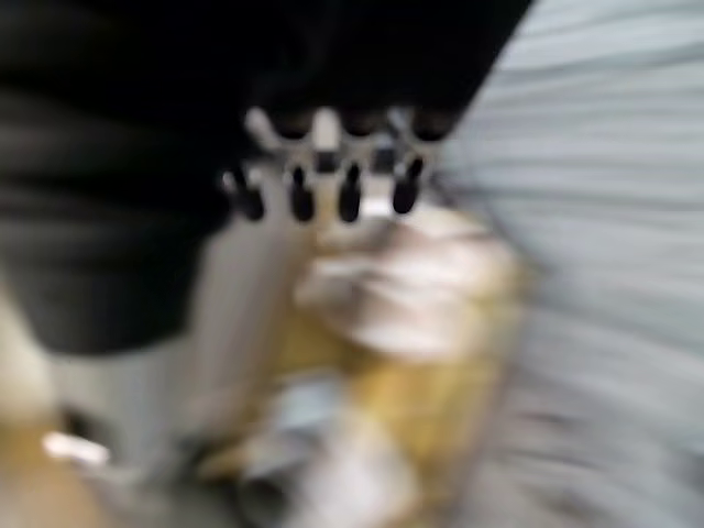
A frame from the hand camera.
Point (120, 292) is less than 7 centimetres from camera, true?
no
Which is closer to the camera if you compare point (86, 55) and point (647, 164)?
It looks like point (86, 55) is nearer.
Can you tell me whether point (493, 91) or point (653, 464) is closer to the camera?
point (653, 464)
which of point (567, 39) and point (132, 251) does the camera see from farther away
Farther: point (567, 39)
